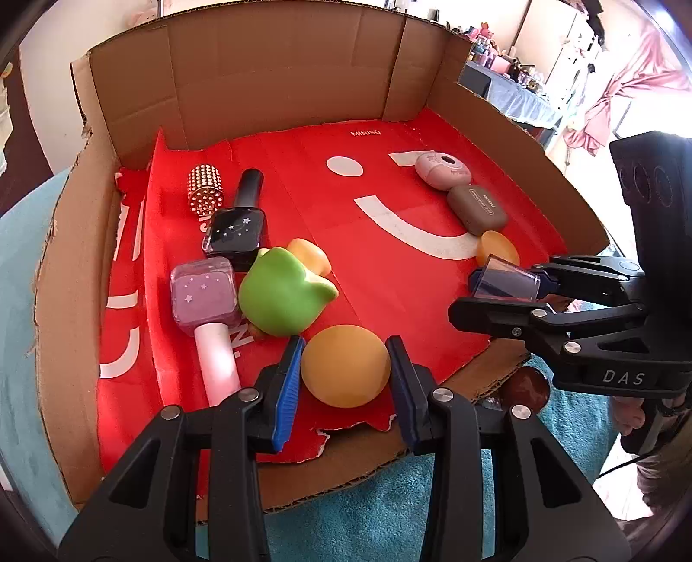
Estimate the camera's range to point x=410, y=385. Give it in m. 0.084 meters.
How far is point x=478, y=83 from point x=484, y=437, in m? Looks like 1.206 meters.
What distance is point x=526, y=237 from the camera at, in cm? Somewhere near 20.6 centimeters.
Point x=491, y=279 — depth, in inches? Roughly 4.9 inches.
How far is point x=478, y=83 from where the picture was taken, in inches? Estimated at 30.4 inches.
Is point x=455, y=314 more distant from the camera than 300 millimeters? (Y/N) N.
